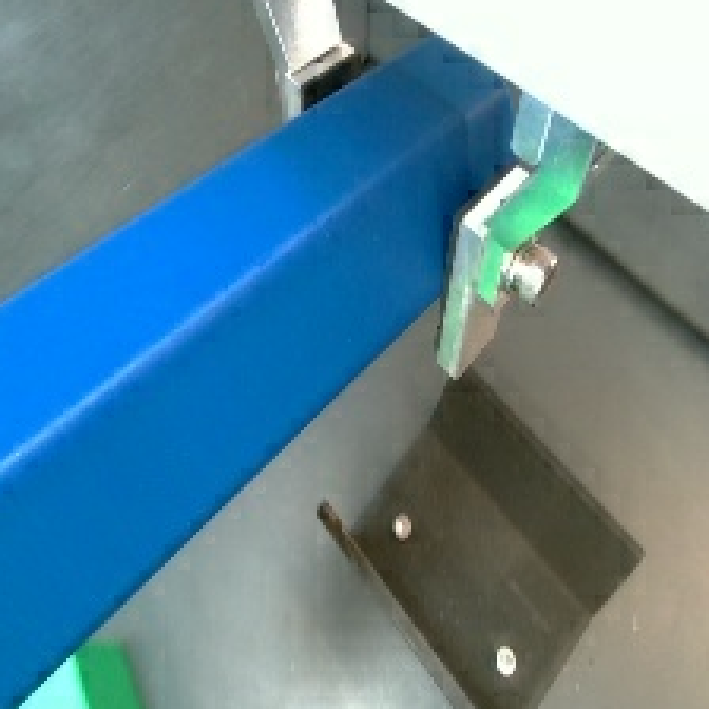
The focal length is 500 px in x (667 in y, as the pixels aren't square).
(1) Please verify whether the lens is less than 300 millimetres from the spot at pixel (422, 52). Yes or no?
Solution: Yes
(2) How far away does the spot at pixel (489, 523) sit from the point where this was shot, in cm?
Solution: 28.4 centimetres
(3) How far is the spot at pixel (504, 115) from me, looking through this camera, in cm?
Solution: 13.7 centimetres
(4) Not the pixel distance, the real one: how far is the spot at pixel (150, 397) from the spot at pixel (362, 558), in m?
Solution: 0.164 metres
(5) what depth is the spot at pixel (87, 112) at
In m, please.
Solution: 0.340 metres
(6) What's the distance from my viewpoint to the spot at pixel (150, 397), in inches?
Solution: 3.6 inches
